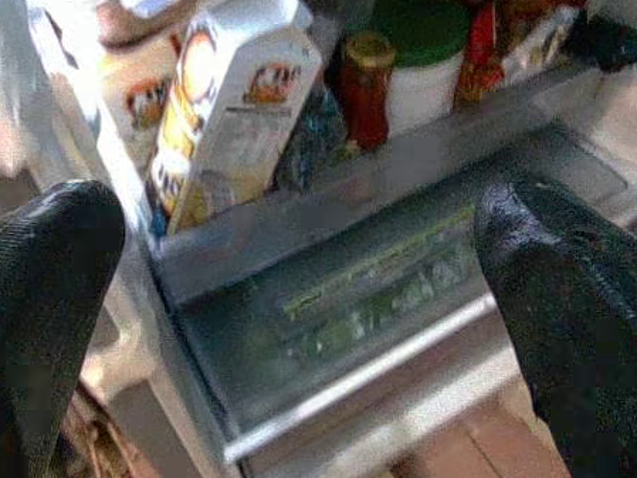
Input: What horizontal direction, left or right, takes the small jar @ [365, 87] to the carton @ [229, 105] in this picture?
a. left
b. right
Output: a
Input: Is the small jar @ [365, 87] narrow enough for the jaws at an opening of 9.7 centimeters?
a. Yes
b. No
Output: a
